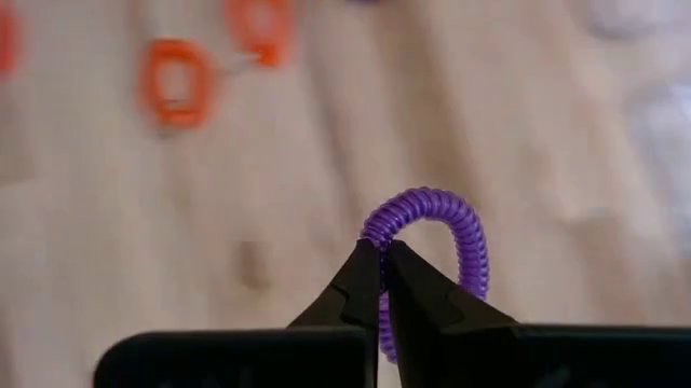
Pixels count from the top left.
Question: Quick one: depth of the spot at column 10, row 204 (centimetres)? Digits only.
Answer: 22.1

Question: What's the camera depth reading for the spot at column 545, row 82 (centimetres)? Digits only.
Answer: 22.6

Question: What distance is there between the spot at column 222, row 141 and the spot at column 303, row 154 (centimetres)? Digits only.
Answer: 5.3

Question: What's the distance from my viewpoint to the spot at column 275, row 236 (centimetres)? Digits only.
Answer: 21.9

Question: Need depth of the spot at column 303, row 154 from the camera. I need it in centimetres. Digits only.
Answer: 22.3

